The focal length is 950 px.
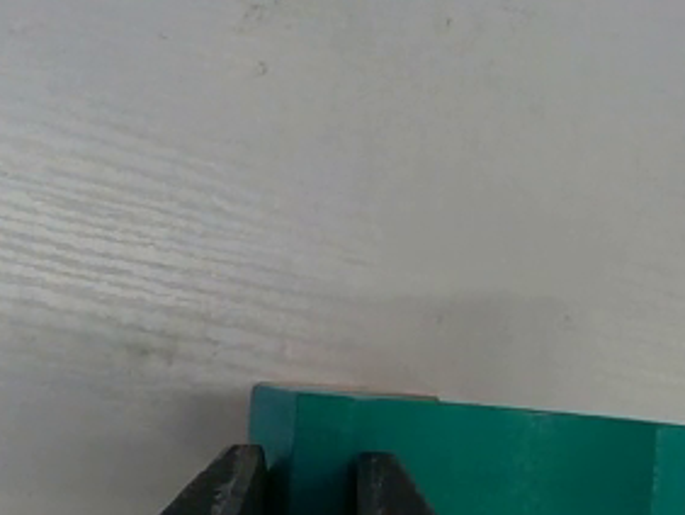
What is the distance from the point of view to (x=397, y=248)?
0.744 feet

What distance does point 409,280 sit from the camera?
8.93 inches

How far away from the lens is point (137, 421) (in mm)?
206

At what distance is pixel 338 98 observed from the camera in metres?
0.226

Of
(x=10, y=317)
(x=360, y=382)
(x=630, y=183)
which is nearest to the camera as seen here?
(x=10, y=317)

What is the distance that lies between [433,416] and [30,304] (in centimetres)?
9.6

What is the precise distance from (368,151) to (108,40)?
0.063 metres

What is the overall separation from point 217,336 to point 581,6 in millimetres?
124

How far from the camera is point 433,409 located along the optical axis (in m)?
0.154

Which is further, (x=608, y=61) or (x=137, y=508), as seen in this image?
(x=608, y=61)

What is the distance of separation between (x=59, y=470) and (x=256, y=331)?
52 mm

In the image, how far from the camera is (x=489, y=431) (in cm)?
15.8

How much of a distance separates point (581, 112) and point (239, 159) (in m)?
0.089

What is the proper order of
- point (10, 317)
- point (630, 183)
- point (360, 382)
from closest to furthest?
point (10, 317), point (360, 382), point (630, 183)

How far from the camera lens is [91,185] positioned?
208mm

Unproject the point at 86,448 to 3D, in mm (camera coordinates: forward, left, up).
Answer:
(203, 55, -41)

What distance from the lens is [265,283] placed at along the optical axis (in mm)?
217

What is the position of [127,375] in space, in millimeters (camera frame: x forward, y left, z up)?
(206, 47, -26)

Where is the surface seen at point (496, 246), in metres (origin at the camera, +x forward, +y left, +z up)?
(0.234, -0.038, 0.002)

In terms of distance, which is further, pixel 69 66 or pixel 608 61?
pixel 608 61

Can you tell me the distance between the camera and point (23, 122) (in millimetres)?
206

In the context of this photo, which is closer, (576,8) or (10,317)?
(10,317)

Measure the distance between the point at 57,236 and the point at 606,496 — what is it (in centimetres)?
12.4
